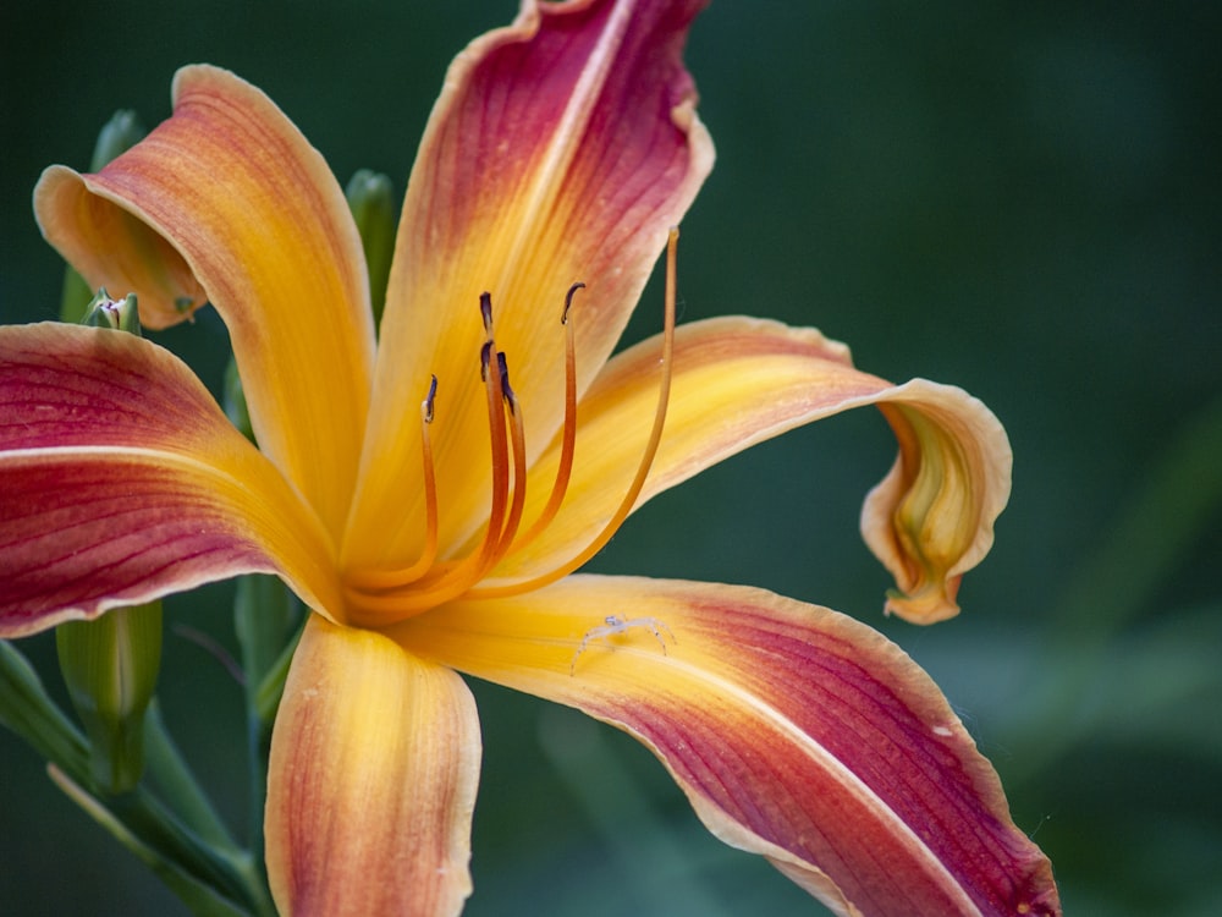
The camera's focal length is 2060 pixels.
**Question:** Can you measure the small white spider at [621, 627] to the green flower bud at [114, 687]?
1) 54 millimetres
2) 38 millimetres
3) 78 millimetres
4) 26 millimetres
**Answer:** 1) 54 millimetres

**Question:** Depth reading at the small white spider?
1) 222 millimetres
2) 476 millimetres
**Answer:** 1) 222 millimetres

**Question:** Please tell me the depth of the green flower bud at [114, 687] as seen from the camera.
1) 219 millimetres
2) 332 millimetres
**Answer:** 1) 219 millimetres

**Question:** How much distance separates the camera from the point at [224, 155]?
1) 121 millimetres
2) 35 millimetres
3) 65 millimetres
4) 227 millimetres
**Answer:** 4) 227 millimetres

